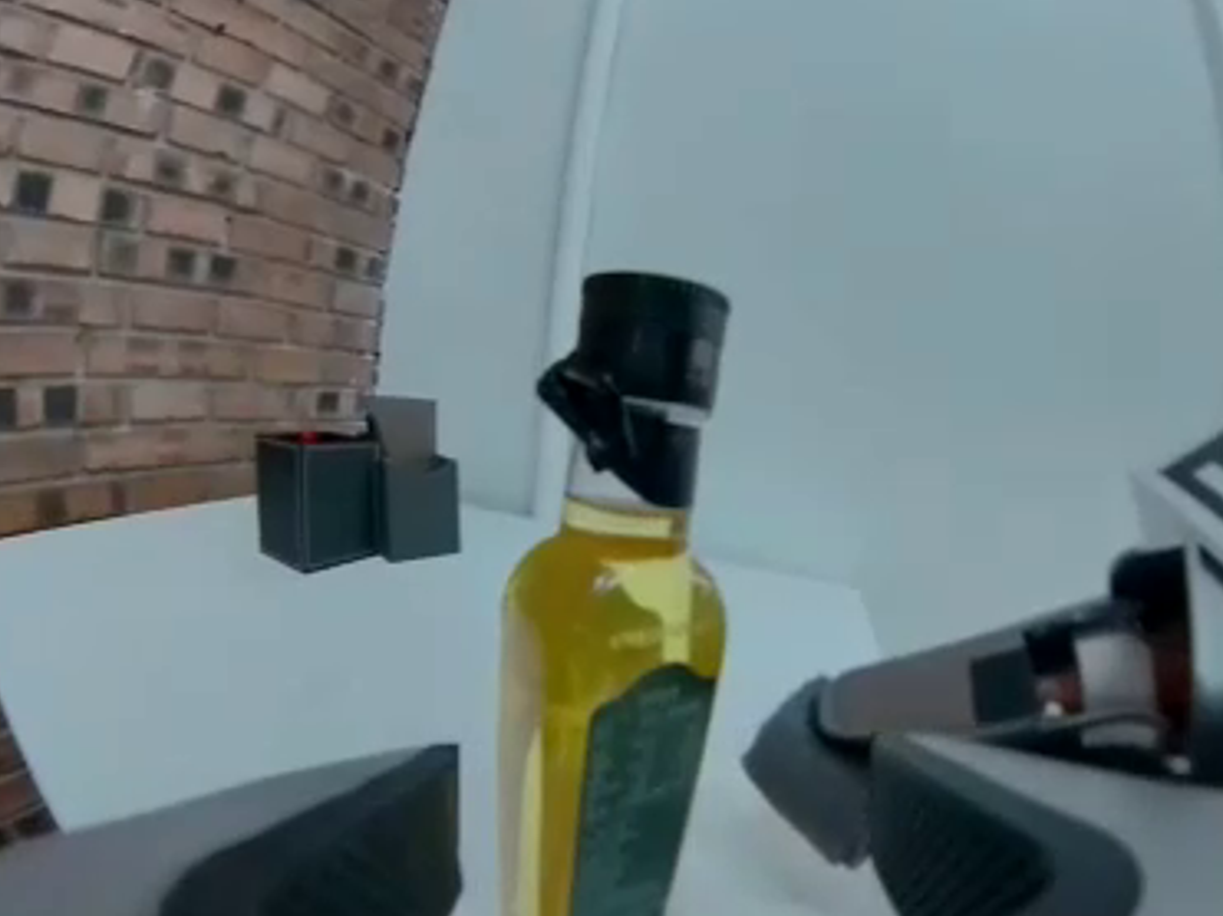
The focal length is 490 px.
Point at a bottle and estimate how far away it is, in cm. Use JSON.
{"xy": [611, 687], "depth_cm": 9.6}
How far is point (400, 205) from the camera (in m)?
0.729
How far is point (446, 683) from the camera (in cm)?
28.4
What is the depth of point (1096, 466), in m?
0.450
